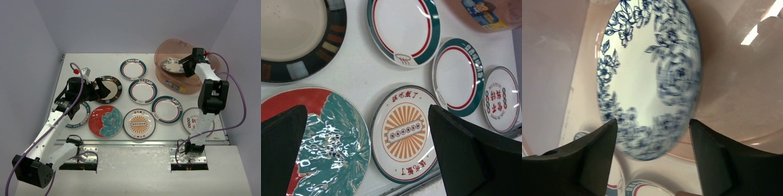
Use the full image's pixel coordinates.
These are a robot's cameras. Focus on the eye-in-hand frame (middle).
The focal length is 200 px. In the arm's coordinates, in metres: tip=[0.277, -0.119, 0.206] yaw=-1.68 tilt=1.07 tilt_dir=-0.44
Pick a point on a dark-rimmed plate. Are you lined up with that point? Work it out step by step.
Dark-rimmed plate: at (266, 16)
Where the gripper would land if lowered vertically: (305, 108)
Offset right in the picture ~ -0.063 m
Offset up in the picture ~ 0.139 m
Picture right, in the arm's axes = (cos(yaw), sin(yaw)) = (cos(-1.68), sin(-1.68)) = (-0.109, -0.994)
Picture up, in the arm's axes = (-sin(yaw), cos(yaw)) = (0.994, -0.109)
Move = offset right * picture right + offset up * picture up = -0.063 * (-0.109, -0.994) + 0.139 * (0.994, -0.109) = (0.145, 0.047) m
Target = tip + move = (0.277, -0.119) + (0.145, 0.047) = (0.422, -0.072) m
Distance to move = sqrt(0.145**2 + 0.047**2) = 0.152 m
Lined up (within 0.02 m)? 0.152 >= 0.02, so no
